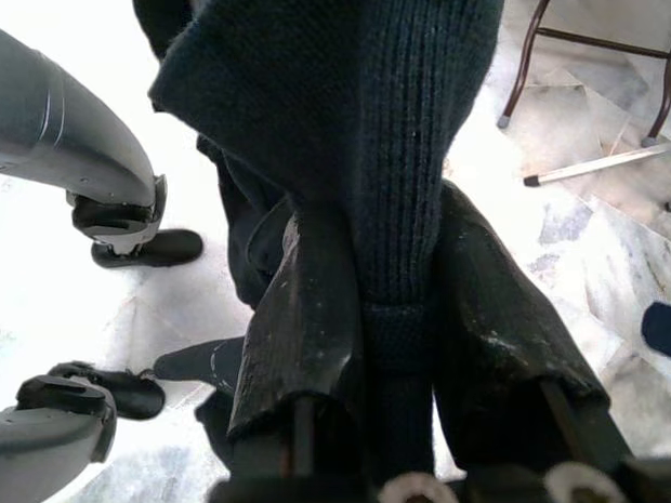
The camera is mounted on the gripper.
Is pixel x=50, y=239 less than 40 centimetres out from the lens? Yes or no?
no

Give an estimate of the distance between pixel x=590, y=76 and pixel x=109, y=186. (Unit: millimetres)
Approximately 1225 millimetres.

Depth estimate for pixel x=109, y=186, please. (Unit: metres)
Pixel x=109, y=186 sits about 0.388 metres away.

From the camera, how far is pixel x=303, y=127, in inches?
Looks like 2.9 inches.

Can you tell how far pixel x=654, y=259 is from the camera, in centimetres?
It's roughly 105.8 centimetres from the lens.

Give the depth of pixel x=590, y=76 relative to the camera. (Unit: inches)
45.1 inches, roughly.

